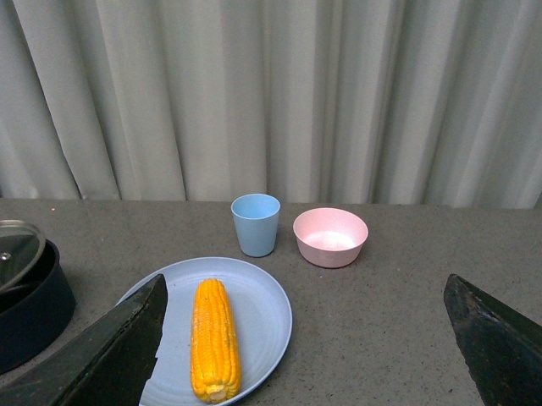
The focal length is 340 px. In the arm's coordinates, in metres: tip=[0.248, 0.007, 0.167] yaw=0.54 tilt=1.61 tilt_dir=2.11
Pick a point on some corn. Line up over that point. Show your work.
Corn: at (215, 363)
Spot straight below the gripper: below the image
Offset right in the image ≈ -0.070 m
Offset up in the image ≈ 0.144 m
Image right, in the arm's axes = (cos(yaw), sin(yaw)) = (cos(0.54), sin(0.54)) = (0.858, 0.514)
Image up, in the arm's axes = (-sin(yaw), cos(yaw)) = (-0.514, 0.858)
Move = offset right × image right + offset up × image up = -0.070 × (0.858, 0.514) + 0.144 × (-0.514, 0.858) = (-0.134, 0.088) m
Target = tip + move = (0.248, 0.007) + (-0.134, 0.088) = (0.114, 0.095) m
Length of the move = √((-0.134)² + 0.088²) = 0.160 m
Lined up before moving (within 0.02 m)? 0.160 ≥ 0.02, so no
